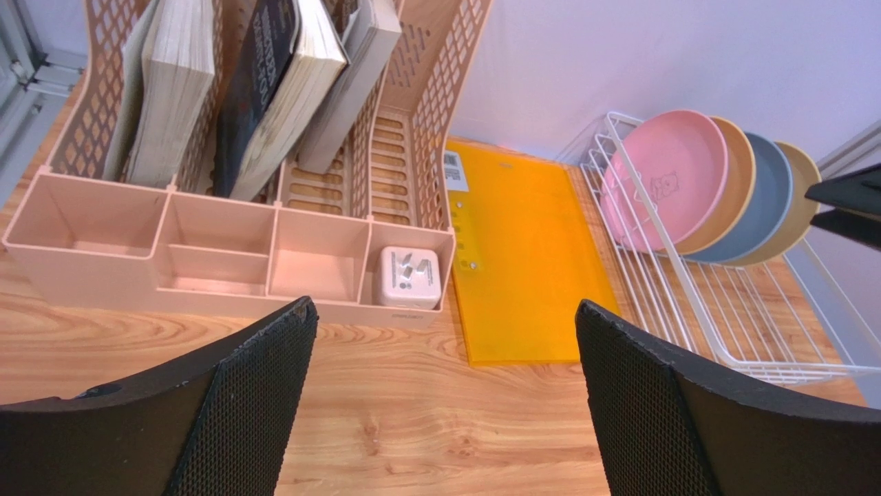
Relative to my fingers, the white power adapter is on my left.
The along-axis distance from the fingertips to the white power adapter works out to 16.8 cm.
